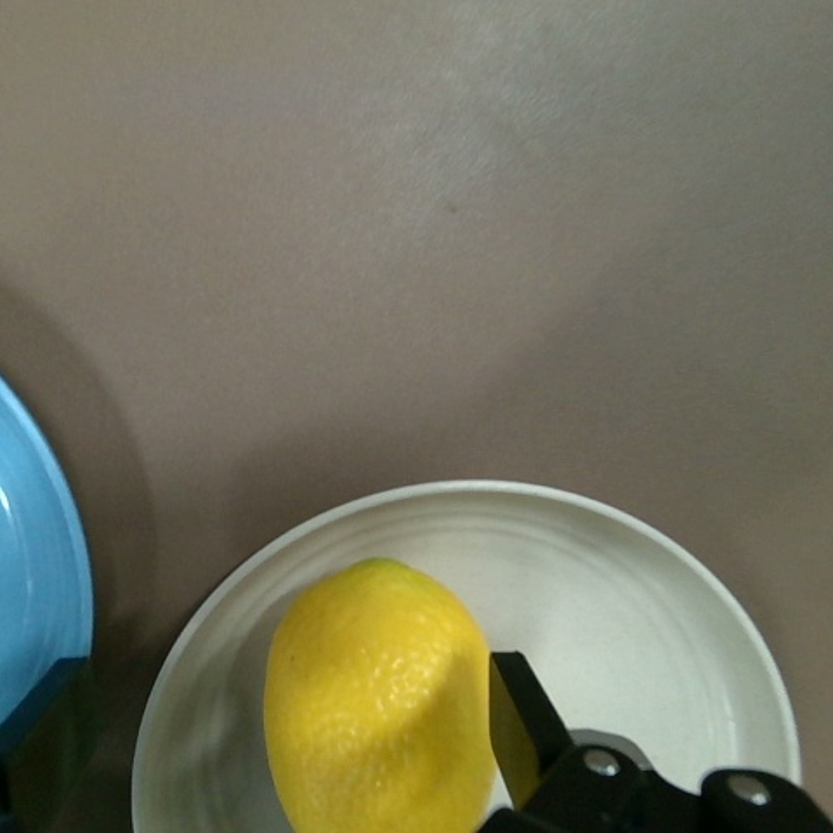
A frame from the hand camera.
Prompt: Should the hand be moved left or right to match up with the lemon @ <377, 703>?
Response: Right

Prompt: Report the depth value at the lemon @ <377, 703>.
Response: 15 centimetres

